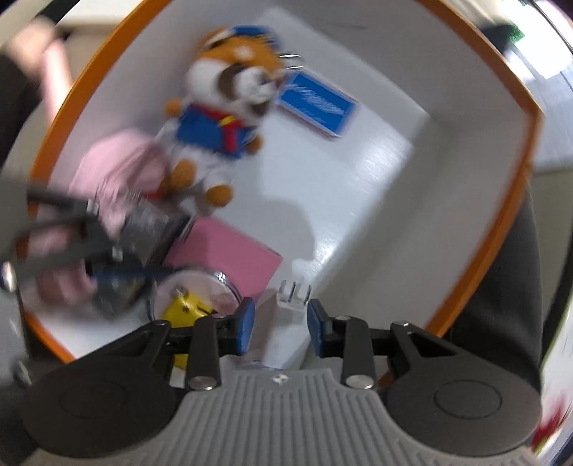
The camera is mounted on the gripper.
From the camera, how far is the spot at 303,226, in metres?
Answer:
Approx. 0.211 metres
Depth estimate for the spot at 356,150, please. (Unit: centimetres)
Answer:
Approx. 21.0 centimetres
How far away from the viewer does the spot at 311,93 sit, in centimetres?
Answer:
Approx. 19.8 centimetres
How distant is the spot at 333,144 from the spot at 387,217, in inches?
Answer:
Approx. 3.0 inches
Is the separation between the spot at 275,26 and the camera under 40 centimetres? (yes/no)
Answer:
Yes
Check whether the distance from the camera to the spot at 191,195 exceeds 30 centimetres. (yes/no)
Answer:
No
